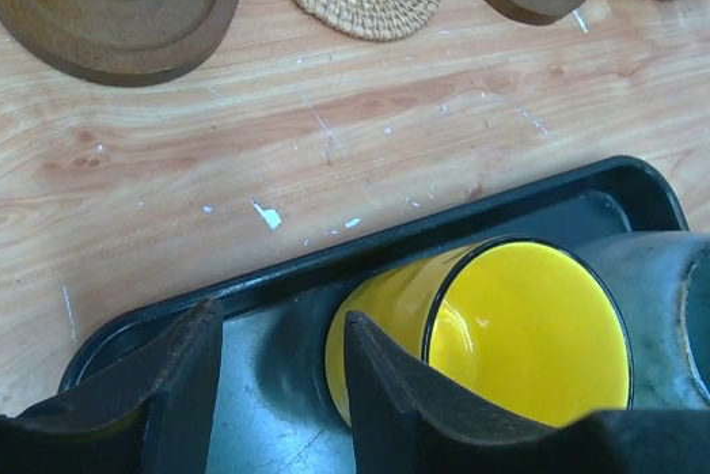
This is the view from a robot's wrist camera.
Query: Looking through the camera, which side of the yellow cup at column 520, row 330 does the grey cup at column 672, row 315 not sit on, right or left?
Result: Left.
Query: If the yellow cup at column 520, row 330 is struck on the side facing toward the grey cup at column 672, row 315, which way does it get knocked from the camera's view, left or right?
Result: Left.
